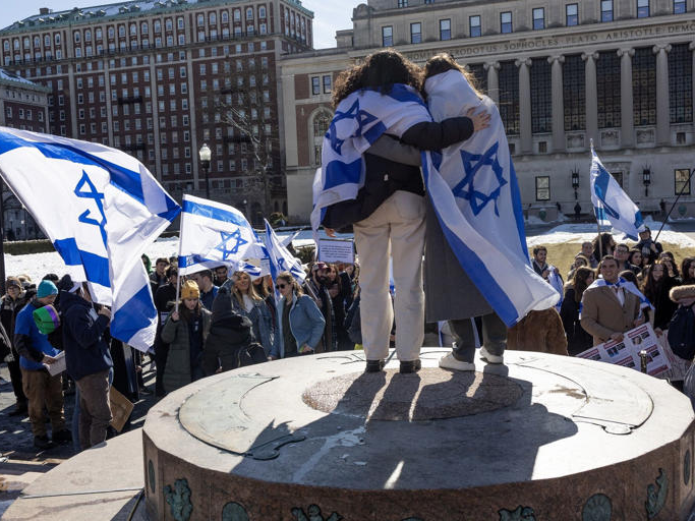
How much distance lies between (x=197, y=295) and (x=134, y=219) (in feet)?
9.79

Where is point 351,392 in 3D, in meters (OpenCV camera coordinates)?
(0.02, 0.77, 4.44)

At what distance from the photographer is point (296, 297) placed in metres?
9.20

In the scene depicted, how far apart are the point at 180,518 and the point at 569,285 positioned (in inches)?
314

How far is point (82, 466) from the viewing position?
4649 mm

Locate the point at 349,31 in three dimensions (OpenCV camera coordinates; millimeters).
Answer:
(193, -21609, 71188)

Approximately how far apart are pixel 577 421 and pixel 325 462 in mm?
1330

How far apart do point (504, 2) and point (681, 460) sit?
65278 millimetres

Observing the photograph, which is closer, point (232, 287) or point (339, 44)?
point (232, 287)

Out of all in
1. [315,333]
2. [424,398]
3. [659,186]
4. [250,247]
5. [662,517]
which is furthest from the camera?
[659,186]

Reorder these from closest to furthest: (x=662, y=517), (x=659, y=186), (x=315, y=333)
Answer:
(x=662, y=517) → (x=315, y=333) → (x=659, y=186)

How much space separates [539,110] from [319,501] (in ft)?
215

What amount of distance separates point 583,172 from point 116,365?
2352 inches

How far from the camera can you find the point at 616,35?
61371 mm

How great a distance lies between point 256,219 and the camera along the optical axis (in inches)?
3005

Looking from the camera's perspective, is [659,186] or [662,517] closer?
[662,517]

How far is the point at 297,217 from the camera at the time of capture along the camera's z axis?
69849mm

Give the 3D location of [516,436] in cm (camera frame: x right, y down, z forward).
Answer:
(79, 82, 353)

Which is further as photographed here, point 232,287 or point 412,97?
point 232,287

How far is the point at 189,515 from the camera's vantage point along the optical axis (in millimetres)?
3326

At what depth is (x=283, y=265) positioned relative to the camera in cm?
1034

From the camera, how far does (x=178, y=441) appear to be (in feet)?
12.0

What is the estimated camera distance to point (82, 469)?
4.59 m
